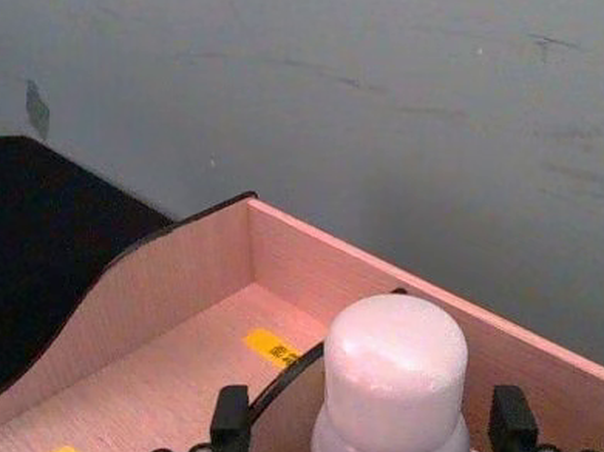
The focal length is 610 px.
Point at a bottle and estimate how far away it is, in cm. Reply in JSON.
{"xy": [388, 437], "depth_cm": 14.4}
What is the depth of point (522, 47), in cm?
28.5
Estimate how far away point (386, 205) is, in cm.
38.9
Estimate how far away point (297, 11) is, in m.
0.375
